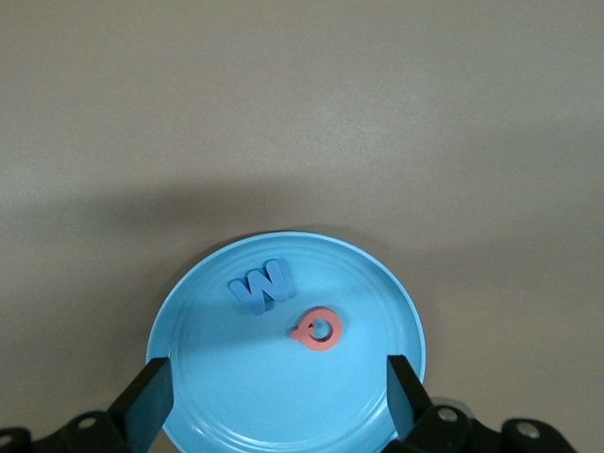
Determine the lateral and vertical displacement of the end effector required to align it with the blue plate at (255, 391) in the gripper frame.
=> left 2.5 centimetres, down 7.8 centimetres
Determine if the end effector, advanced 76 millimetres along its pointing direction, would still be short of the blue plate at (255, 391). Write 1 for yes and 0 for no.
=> 1
